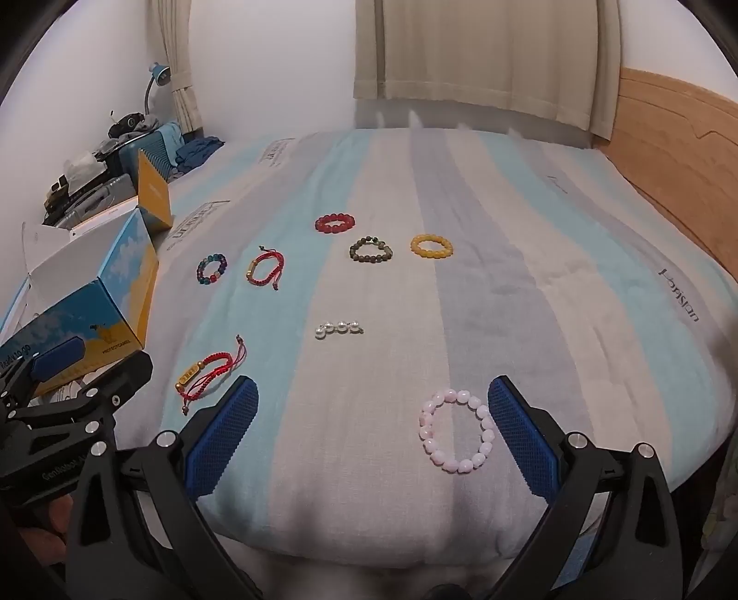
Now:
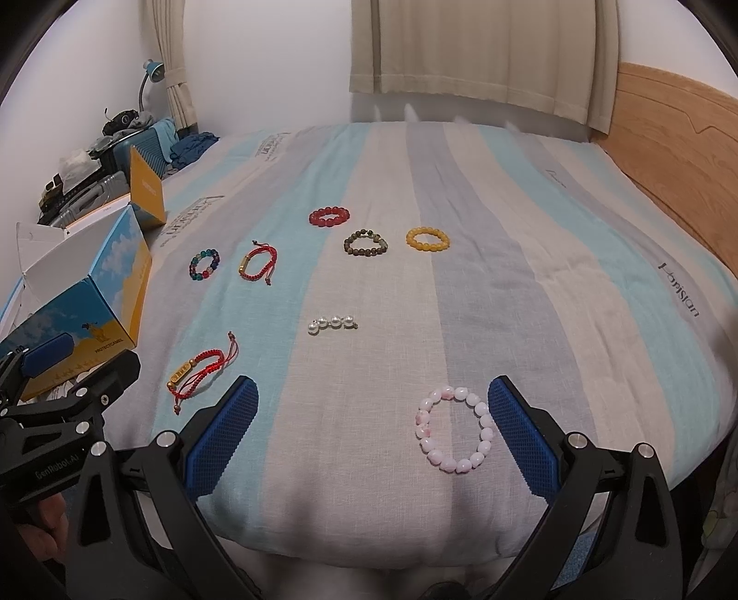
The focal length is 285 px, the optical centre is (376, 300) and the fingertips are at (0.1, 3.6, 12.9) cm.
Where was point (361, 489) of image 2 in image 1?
[365, 488]
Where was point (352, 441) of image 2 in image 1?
[356, 442]
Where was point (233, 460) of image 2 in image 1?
[235, 460]
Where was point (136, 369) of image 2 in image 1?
[148, 371]
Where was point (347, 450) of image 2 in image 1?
[351, 450]
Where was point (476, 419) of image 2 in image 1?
[478, 422]
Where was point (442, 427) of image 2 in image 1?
[444, 429]
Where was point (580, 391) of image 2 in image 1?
[578, 394]
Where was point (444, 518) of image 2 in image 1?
[445, 517]
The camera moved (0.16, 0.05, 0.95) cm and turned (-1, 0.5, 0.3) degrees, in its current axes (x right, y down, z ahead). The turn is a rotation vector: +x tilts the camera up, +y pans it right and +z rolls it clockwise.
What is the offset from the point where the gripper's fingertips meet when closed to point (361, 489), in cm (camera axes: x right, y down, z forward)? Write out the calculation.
In image 1: (365, 488)
Lens distortion: too large to triangulate
Estimated depth ~ 17.6 cm
Right of the camera ~ -1.1 cm
Down from the camera ~ 13.9 cm
Offset = (right, down, depth) - fingertips = (-1.1, 13.9, 17.6) - (0.1, 3.6, 12.9) = (-1.2, 10.3, 4.7) cm
Between the fingers? no
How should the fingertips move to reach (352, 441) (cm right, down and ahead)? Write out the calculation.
In image 1: (356, 442)
Lens distortion: small
Without the rotation = (356, 442) rotated by (1, -0.5, -0.3) degrees = (354, 436)
Parallax in y = 436 - 441 = -5 px, too small to triangulate
Estimated depth ~ 20.4 cm
Right of the camera ~ -1.9 cm
Down from the camera ~ 11.1 cm
Offset = (right, down, depth) - fingertips = (-1.9, 11.1, 20.4) - (0.1, 3.6, 12.9) = (-2.0, 7.5, 7.5) cm
Between the fingers? no
